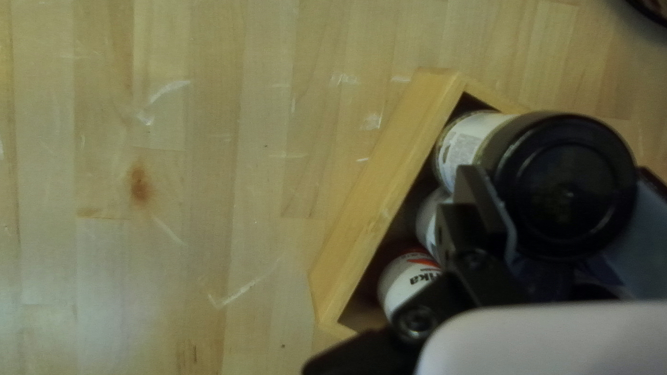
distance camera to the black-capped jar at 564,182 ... 14.0 centimeters.
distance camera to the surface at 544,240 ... 14.2 centimeters.
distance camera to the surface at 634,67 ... 30.8 centimeters.
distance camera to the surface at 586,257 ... 14.2 centimeters.
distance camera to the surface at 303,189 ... 29.6 centimeters.
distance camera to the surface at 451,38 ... 28.6 centimeters.
